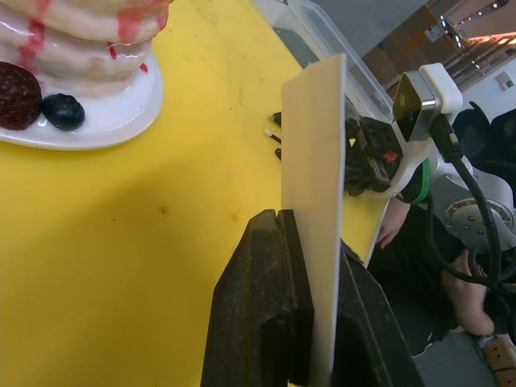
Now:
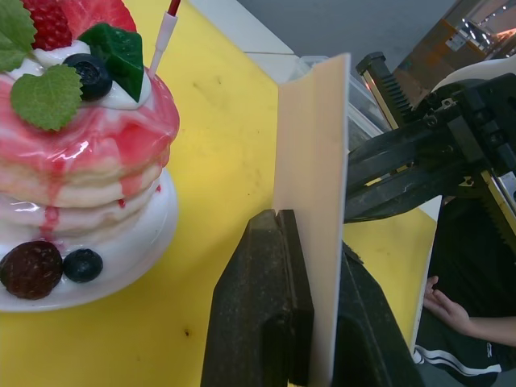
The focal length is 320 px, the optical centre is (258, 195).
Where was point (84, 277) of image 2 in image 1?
[64, 122]
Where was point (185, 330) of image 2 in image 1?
[162, 207]
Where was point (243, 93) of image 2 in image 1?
[232, 17]
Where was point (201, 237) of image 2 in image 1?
[183, 130]
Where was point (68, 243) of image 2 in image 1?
[49, 83]
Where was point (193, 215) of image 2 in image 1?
[176, 109]
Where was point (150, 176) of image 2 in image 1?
[147, 29]
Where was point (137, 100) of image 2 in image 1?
out of view
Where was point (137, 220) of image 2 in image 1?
[122, 89]
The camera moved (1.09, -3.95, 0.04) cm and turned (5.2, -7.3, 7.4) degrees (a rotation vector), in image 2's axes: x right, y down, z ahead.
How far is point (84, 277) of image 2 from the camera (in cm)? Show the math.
Same point in image 1: (64, 122)
Lens distortion: small
Corrected for the turn = (64, 122) rotated by (-5.2, 7.3, -7.4) degrees = (113, 177)
Shift in y = 177 - 277 = -100 px
Pixels from centre = 177 - 195 = -18 px
Depth = (focal length * move down - pixels from centre * move ahead) / shift = (320 * (-3.95) - (-18) * 0.04) / (-100) = (-1264 - (-0.72)) / (-100) = -1263.28 / (-100) = 12.6 cm
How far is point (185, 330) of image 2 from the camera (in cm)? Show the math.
Same point in image 1: (162, 207)
Lens distortion: small
Corrected for the turn = (162, 207) rotated by (-5.2, 7.3, -7.4) degrees = (208, 245)
Shift in y = 245 - 330 = -85 px
Pixels from centre = 245 - 195 = 50 px
Depth = (focal length * move down - pixels from centre * move ahead) / shift = (320 * (-3.95) - 50 * 0.04) / (-85) = (-1264 - 2) / (-85) = -1266 / (-85) = 14.9 cm
